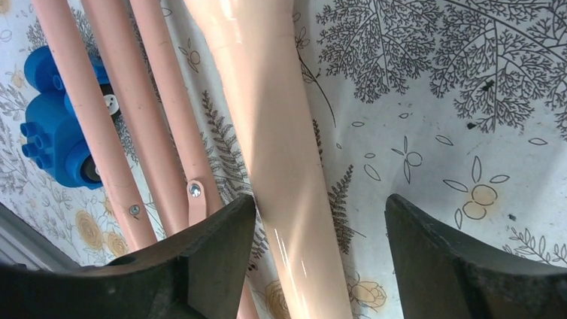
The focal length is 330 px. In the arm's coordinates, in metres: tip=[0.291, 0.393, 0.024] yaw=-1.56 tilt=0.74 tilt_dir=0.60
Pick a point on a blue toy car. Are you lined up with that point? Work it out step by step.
Blue toy car: pixel (56, 148)
Where the gripper would land, going straight down: (320, 201)
Error right in the image ≈ -0.179 m
Error up in the image ≈ 0.011 m
Image right, in the arm's axes = (cos(yaw), sin(yaw)) = (cos(-1.56), sin(-1.56)) = (0.011, -1.000)
Image up, in the arm's axes = (-sin(yaw), cos(yaw)) = (1.000, 0.011)
Move = error right × image right + error up × image up = -0.179 × (0.011, -1.000) + 0.011 × (1.000, 0.011) = (0.009, 0.179) m
New position = tip + move = (0.291, 0.393) + (0.009, 0.179) = (0.300, 0.572) m
Length of the move = √(0.009² + 0.179²) = 0.179 m
Lined up (within 0.02 m)? 0.179 ≥ 0.02, so no
